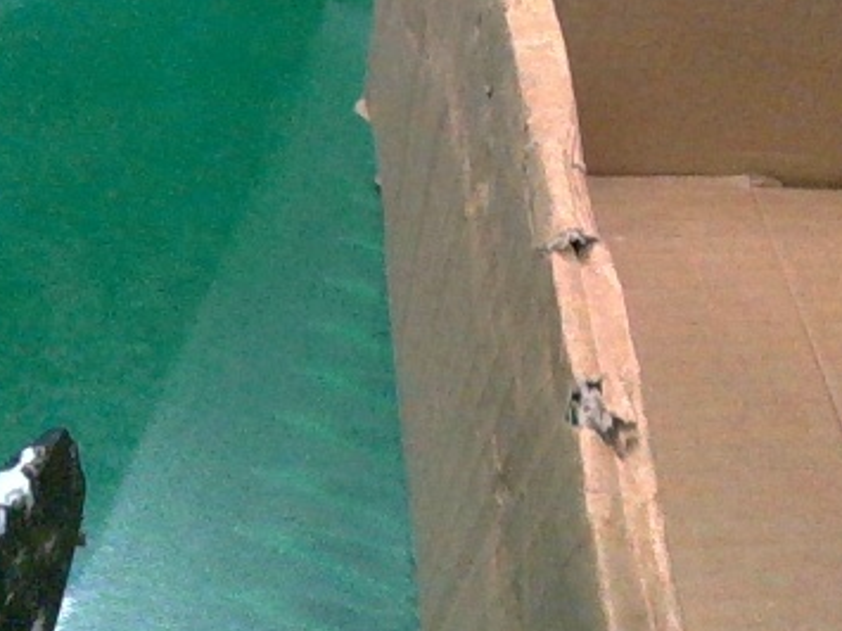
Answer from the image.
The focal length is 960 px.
The box: how far in front of the fingers, along the direction the hand points? Use a full sentence.

Looking down the gripper's axis, the fingertips are behind the box by 254 mm.

Give the lateral move that would center the gripper on the box. Use a full sentence.

Relative to the jaws, the side-to-side position of the box is 118 mm to the right.

